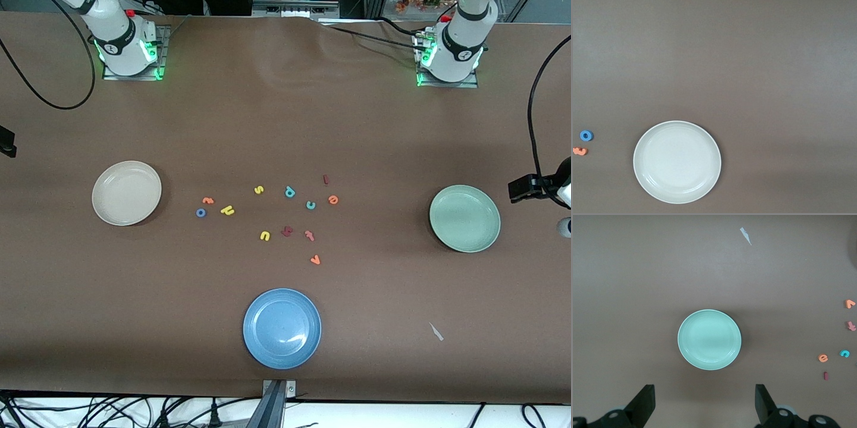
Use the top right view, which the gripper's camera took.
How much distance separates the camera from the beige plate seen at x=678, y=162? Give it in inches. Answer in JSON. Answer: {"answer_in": 22.6}
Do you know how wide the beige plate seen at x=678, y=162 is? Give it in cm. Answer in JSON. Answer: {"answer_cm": 20.0}
